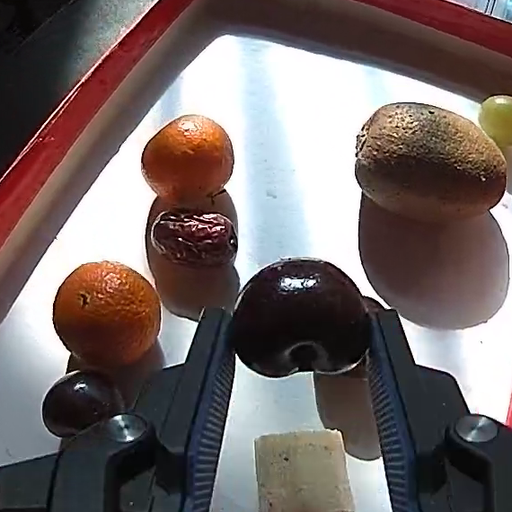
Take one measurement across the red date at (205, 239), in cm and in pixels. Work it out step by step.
Physical span: about 3.3 cm
Endpoints: (150, 236), (237, 242)
Apparent span = sqrt((237 - 150)^2 + (242 - 236)^2) = 87 px
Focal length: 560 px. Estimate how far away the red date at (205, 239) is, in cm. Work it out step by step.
Distance from the camera = focal length * physical span / apparent span = 560 * 3.3 / 87 = 21.2 cm
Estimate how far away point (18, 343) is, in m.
0.182
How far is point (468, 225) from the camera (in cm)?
22.9
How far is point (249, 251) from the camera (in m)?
0.213
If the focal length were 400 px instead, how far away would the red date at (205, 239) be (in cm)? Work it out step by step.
Distance from the camera = focal length * physical span / apparent span = 400 * 3.3 / 87 = 15.2 cm
